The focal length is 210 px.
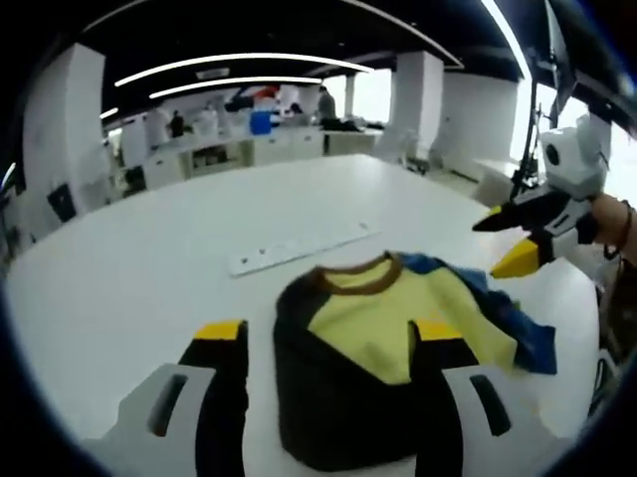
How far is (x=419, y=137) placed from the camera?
138.22 inches

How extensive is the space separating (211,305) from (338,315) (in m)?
0.161

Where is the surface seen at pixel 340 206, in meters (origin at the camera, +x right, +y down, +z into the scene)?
(0.034, -0.063, 0.489)

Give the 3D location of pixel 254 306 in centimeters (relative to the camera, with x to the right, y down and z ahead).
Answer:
(-8.8, 9.0, 23.9)

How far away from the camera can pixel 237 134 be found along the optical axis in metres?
1.914

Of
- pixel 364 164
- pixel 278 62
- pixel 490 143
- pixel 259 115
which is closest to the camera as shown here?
pixel 364 164

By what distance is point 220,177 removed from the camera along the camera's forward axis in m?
0.679

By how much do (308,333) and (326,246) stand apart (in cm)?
18.3

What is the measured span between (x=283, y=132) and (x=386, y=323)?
2395mm

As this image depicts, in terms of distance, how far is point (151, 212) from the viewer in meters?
0.449

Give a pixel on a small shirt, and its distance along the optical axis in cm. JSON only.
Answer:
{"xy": [364, 322], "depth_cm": 22.1}

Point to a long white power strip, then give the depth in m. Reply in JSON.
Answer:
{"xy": [299, 249], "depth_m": 0.341}

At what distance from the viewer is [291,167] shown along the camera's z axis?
0.779m

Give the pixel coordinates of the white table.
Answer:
(139, 269)

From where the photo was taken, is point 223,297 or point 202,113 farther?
point 202,113

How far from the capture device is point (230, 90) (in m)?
4.792

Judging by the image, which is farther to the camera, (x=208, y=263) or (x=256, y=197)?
(x=256, y=197)

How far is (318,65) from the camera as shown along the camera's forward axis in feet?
15.467

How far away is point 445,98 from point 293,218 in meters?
5.239

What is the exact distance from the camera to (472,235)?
1.313 ft
